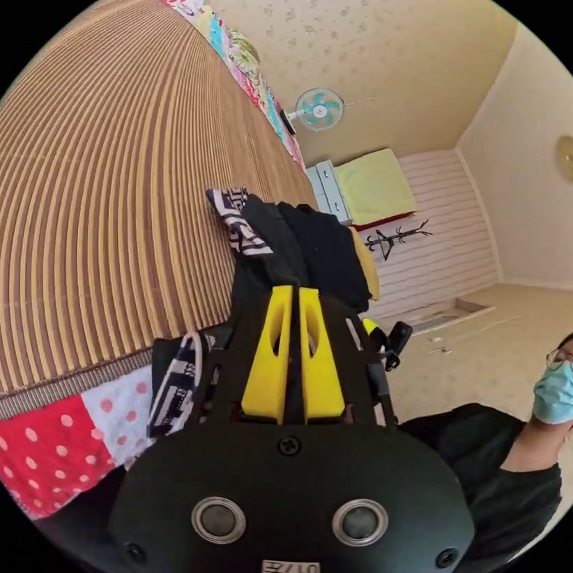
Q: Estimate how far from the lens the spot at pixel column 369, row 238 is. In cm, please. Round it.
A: Around 272 cm.
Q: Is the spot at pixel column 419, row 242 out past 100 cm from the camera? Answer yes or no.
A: Yes.
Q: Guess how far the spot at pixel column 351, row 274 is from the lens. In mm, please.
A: The depth is 689 mm.
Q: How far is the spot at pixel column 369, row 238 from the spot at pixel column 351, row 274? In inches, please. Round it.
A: Around 93 in, point to point.
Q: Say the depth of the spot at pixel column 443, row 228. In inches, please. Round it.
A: That's 95 in.
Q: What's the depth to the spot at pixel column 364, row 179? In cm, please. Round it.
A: It's roughly 251 cm from the lens.
